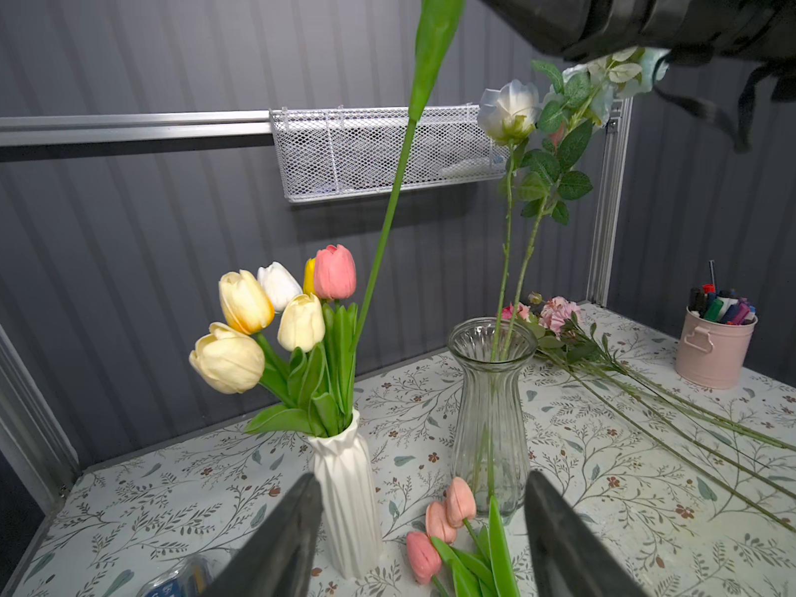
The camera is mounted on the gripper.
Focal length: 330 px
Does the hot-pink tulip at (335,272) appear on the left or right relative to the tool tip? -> Hmm, left.
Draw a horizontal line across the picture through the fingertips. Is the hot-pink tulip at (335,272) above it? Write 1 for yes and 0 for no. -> 1.
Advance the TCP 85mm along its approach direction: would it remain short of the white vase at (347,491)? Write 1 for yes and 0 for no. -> 1
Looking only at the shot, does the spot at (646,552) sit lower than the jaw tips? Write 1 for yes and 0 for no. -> 1.
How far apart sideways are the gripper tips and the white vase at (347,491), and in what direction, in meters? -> Should be 0.069m to the left.
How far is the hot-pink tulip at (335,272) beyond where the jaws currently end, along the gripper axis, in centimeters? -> I'd say 19.0cm.
